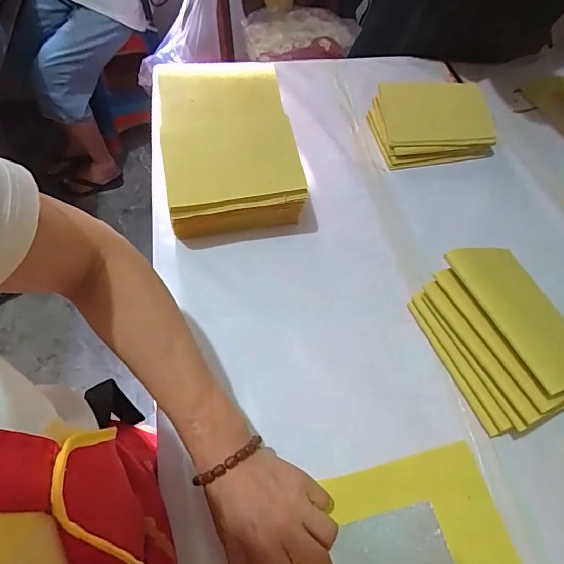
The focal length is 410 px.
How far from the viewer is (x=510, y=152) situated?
0.631 meters

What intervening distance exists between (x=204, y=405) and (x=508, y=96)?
2.440 feet

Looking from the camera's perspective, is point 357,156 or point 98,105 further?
point 98,105

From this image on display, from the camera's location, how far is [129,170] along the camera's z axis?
1.909m

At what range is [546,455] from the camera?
0.417 meters

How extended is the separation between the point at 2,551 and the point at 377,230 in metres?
0.486

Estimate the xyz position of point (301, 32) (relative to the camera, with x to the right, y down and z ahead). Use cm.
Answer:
(5.6, -73.2, 119.7)

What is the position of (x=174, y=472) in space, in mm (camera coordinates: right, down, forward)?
(-99, 176, 376)

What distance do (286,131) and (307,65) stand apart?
309mm

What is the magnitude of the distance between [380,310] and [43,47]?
144.3 centimetres

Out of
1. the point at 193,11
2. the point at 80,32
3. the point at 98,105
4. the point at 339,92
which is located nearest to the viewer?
the point at 339,92

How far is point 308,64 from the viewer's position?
2.454 ft

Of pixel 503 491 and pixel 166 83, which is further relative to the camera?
pixel 166 83

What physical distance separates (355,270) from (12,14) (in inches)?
54.34

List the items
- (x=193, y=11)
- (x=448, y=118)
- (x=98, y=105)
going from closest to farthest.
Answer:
(x=448, y=118)
(x=193, y=11)
(x=98, y=105)

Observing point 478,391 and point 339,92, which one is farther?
point 339,92

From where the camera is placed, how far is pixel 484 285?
1.442ft

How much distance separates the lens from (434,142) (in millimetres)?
604

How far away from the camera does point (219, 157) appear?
0.515m

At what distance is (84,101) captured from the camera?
4.760 feet

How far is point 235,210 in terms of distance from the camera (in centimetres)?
47.6

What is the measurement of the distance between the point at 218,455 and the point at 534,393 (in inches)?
11.28

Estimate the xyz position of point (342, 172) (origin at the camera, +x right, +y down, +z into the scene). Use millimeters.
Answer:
(91, -164, 608)
